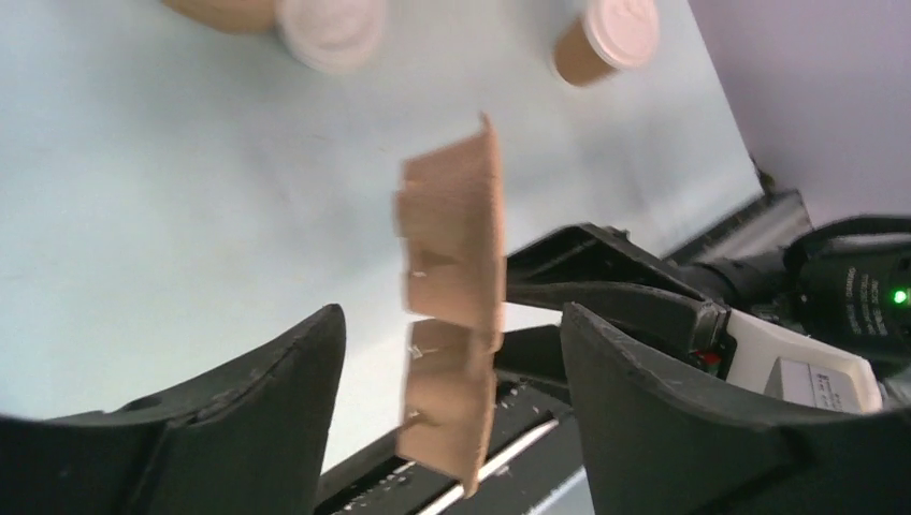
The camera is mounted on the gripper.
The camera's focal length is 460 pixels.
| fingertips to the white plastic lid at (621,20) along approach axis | 15.9 in |
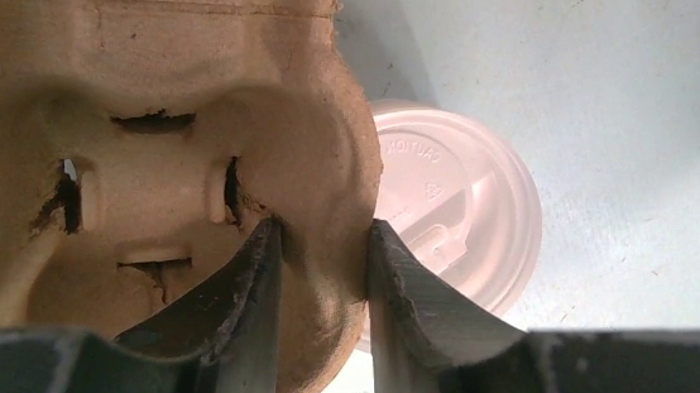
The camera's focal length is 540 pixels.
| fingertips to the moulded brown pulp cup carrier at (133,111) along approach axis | 0.3 in |
